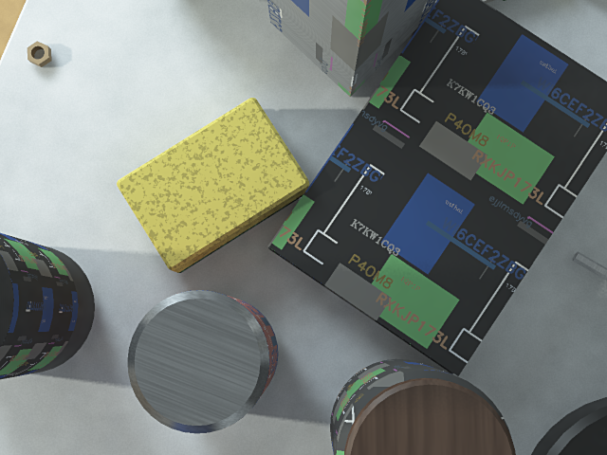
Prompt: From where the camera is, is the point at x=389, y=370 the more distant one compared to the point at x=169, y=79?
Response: no

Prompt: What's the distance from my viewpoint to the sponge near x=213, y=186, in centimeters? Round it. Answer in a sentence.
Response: It's about 52 centimeters away.

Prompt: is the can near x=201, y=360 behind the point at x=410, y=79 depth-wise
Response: no

